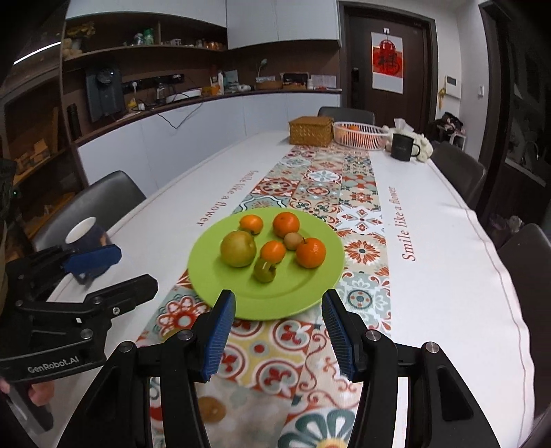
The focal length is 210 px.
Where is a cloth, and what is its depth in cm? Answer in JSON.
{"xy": [406, 224], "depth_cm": 36.0}
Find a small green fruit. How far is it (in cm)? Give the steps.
Position in the image: (263, 270)
Opposite edges: (253, 267), (275, 276)
Span in the image = √((275 − 253)² + (276 − 267)²) = 24 px
Actual span ≈ 2.8 cm
Depth = focal length × actual span ÷ span in the image = 210 × 2.8 ÷ 24 = 24.5 cm
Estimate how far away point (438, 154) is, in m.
0.654
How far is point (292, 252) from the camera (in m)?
0.308
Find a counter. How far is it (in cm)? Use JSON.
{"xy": [447, 241], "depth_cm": 31.5}
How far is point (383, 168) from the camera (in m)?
0.590
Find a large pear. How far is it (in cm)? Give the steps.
Position in the image: (238, 248)
Opposite edges: (238, 230), (238, 267)
Span in the image = 267 − 230 = 37 px
Actual span ≈ 4.9 cm
Depth = focal length × actual span ÷ span in the image = 210 × 4.9 ÷ 37 = 27.8 cm
